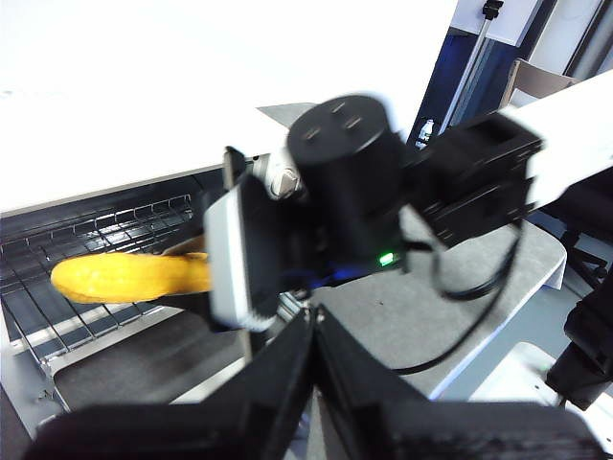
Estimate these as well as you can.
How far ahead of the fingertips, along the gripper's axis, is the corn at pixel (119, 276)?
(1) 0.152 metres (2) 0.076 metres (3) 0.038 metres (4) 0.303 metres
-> (2) 0.076 metres
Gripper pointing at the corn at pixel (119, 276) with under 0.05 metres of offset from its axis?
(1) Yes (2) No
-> (2) No
